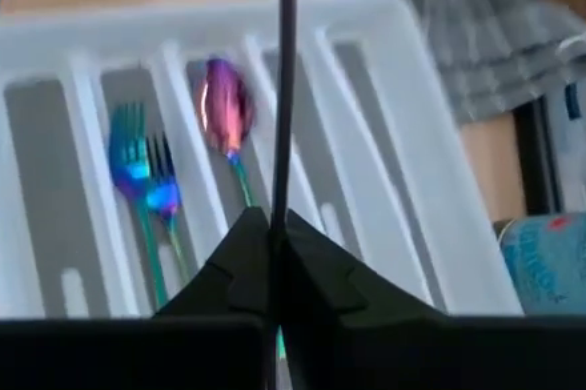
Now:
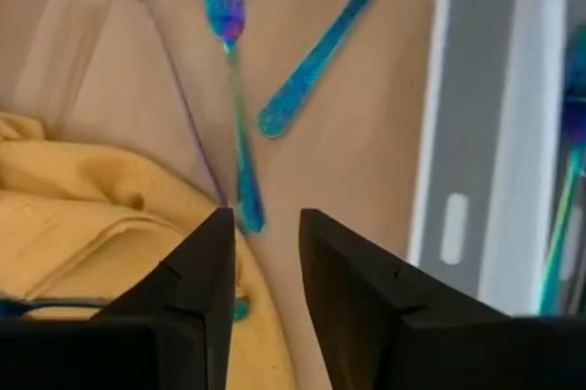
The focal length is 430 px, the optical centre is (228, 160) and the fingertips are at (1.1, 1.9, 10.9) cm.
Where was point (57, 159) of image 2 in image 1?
out of view
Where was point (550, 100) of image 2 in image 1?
[99, 161]
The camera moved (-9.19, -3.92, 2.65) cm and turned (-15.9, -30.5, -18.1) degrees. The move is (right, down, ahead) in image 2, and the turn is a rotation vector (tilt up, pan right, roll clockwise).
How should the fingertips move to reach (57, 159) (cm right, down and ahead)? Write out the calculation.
In image 1: out of view, so can't triangulate
Depth: about 27.2 cm
Right of the camera = (x - centre x) * depth / focal length = (57 - 228) * 27.2 / 430 = -10.8 cm
Down from the camera = (y - centre y) * depth / focal length = (159 - 160) * 27.2 / 430 = -0.1 cm
Offset = (right, down, depth) - fingertips = (-10.8, -0.1, 27.2) - (1.1, 1.9, 10.9) = (-11.9, -2.0, 16.3) cm
If I closed now, would that point be between the fingertips? no
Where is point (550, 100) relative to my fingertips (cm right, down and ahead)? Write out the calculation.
In image 1: (99, 161)
Lens distortion: small
Corrected for the turn = (99, 161) rotated by (15.9, 30.5, 18.1) degrees = (357, 34)
Shift in x = 357 - 550 = -193 px
Pixels from centre = 357 - 228 = 129 px
Depth = (focal length * move right - pixels from centre * move ahead) / shift = (430 * (-9.19) - 129 * 2.65) / (-193) = (-3951.7 - 341.85) / (-193) = -4293.55 / (-193) = 22.2 cm
Right of the camera: about 16.9 cm
Down from the camera: about -3.1 cm
Offset = (right, down, depth) - fingertips = (16.9, -3.1, 22.2) - (1.1, 1.9, 10.9) = (15.8, -5.0, 11.3) cm
If I closed now, would that point be between the fingertips? no
